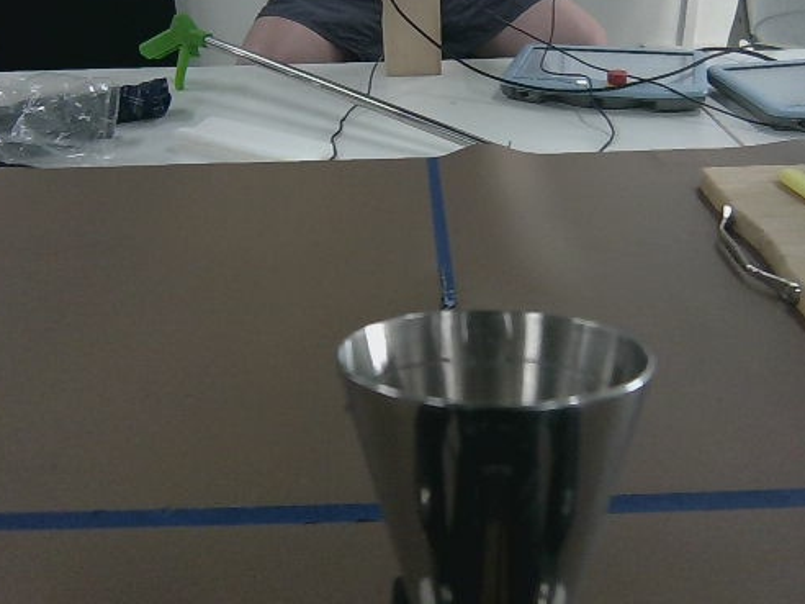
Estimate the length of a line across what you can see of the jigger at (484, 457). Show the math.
Real span ~ 6.7 cm
Endpoints: (365, 457), (622, 457)
Span in the image = 622 - 365 = 257 px
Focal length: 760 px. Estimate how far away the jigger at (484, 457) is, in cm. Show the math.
Depth = focal length * real span / span in the image = 760 * 6.7 / 257 = 19.8 cm
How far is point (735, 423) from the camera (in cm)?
37.8
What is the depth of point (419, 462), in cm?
18.9
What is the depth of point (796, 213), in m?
0.542
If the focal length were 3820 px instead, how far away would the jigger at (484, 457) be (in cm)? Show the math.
Depth = focal length * real span / span in the image = 3820 * 6.7 / 257 = 99.6 cm
